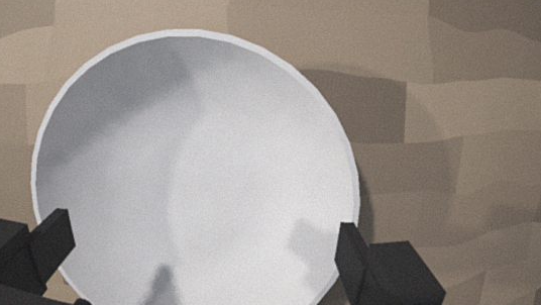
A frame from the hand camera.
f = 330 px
- gripper has to go left to reach the spot at pixel (320, 196)?
- no
- How far above or below the gripper's pointing line is the bowl at (195, 175) in the wrist camera image?
- up 3 mm
- If I want the fingers aimed exactly at the spot at pixel (241, 41), how do I shift them without going forward?
- right 16 mm and up 72 mm
- distance from fingertips to the spot at pixel (434, 219)?
- about 149 mm
- how far forward along the approach axis is the bowl at (195, 175) relative to the finger tips
- about 58 mm
